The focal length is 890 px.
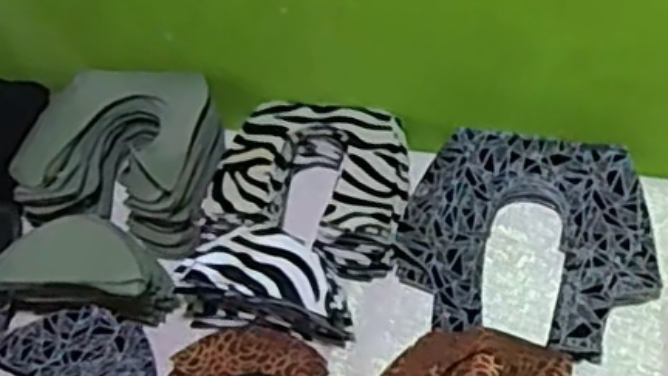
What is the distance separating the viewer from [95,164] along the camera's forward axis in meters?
0.784

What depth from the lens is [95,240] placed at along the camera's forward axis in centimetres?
67.4

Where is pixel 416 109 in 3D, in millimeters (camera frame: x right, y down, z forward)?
(71, -68, 764)

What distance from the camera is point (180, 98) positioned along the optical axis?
2.547 ft

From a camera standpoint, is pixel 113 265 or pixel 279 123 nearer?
pixel 113 265

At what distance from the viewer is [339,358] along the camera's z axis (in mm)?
681

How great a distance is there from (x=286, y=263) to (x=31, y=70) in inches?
14.45

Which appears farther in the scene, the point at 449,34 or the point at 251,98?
the point at 251,98

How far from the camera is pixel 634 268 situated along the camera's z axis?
663 millimetres

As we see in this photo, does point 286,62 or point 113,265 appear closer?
point 113,265

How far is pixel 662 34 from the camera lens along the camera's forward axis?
635 mm

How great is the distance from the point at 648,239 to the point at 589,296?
7.4cm

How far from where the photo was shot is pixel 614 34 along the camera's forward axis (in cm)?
65.1

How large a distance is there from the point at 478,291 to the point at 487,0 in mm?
225

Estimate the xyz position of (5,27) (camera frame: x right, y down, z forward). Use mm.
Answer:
(-296, -145, 838)

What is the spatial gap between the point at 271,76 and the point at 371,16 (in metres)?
0.109

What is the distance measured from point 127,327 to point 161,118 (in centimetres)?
19.2

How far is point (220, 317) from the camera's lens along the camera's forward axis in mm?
702

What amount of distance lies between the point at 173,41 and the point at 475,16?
25.0 centimetres

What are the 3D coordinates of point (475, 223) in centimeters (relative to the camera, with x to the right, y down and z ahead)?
(11.4, 2.9, 70.9)

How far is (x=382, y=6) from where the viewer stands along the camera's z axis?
695 millimetres
